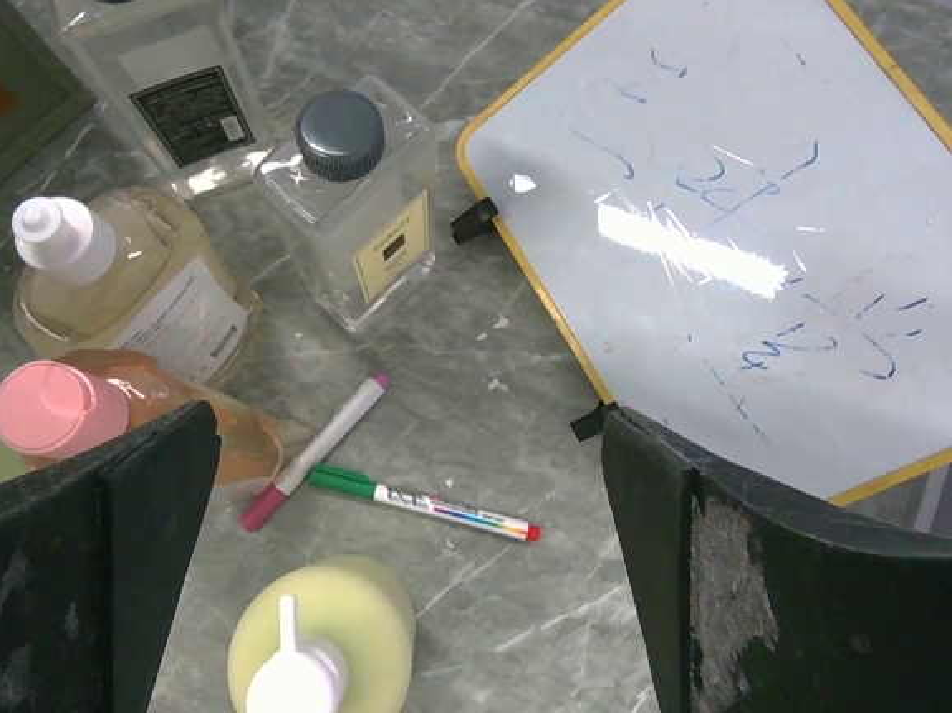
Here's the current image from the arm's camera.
Of the wooden-framed whiteboard @ (714, 176) and the dark cap @ (340, 131), the more remote from the camera is the wooden-framed whiteboard.
The real-world width of the dark cap @ (340, 131) is close to 3.5cm.
In camera coordinates, the white cap @ (60, 235) has a depth of 23.6cm.
In this image, the depth of the pale yellow pump bottle @ (325, 641) is roughly 24.6cm.
